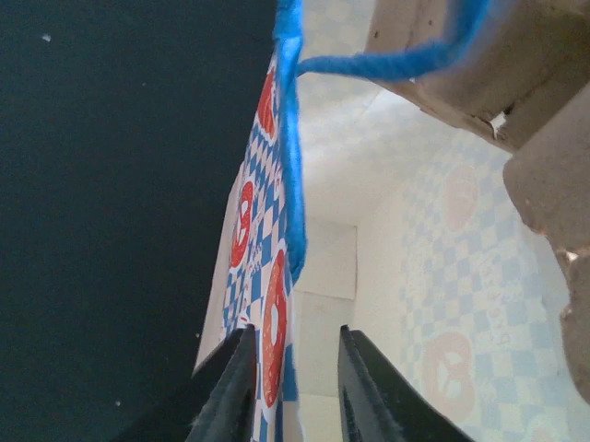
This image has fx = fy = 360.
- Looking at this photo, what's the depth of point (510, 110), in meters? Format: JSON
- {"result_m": 0.102}
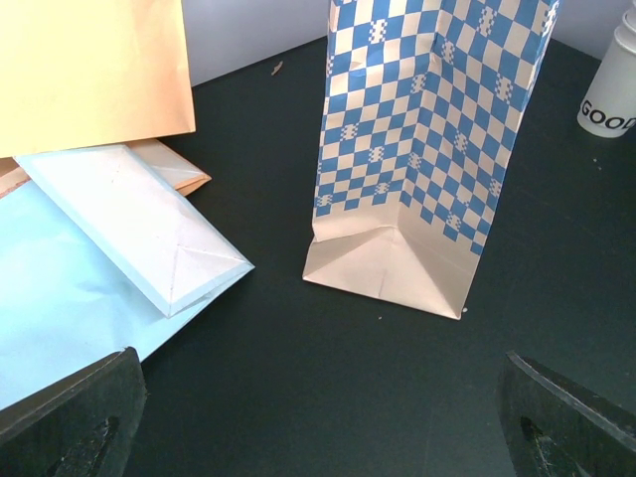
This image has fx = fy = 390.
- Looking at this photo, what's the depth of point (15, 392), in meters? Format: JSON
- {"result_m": 0.281}
